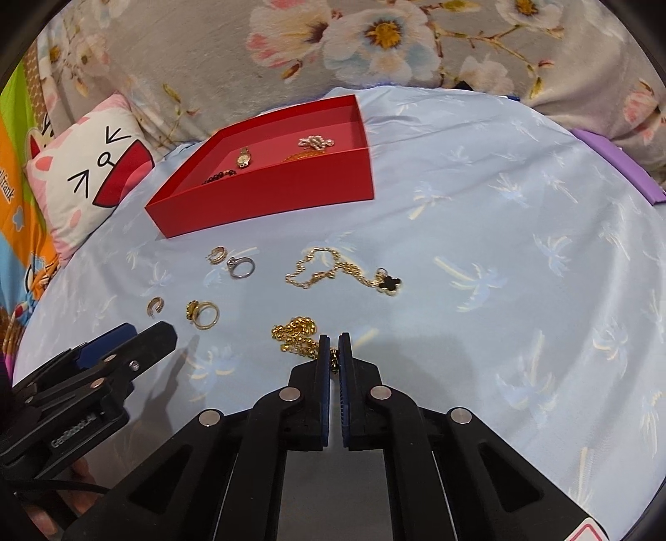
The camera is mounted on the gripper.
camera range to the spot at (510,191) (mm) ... 191
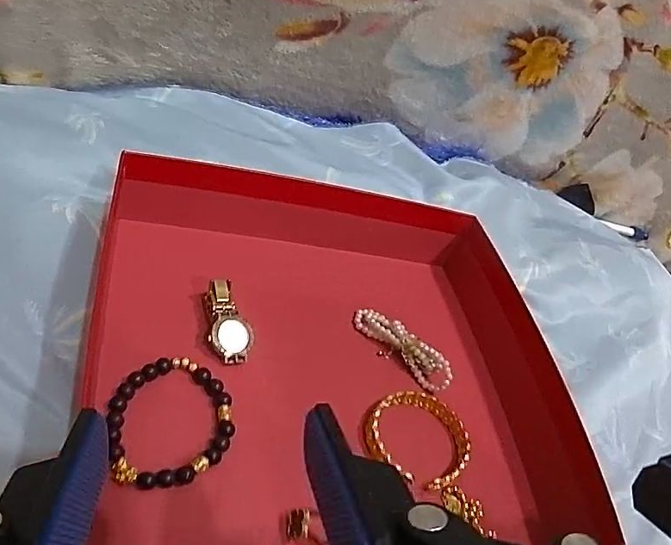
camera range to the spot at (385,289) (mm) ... 350
